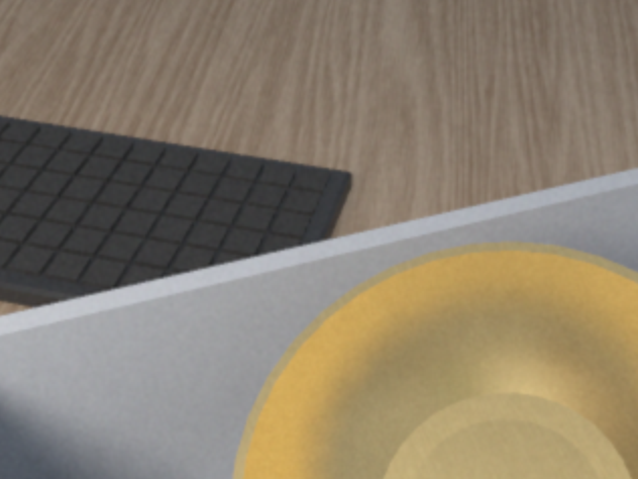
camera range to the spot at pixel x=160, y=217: 490 mm
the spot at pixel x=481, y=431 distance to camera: 271 mm
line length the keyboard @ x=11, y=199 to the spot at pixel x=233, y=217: 117 mm
